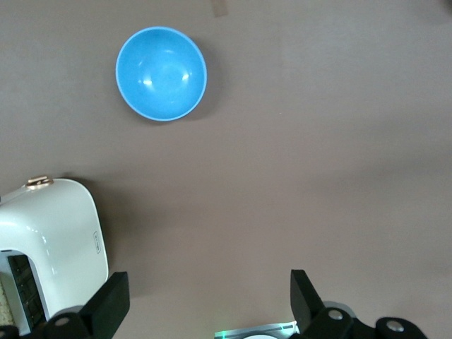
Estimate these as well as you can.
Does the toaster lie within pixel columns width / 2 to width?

no

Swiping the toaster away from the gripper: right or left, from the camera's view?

left

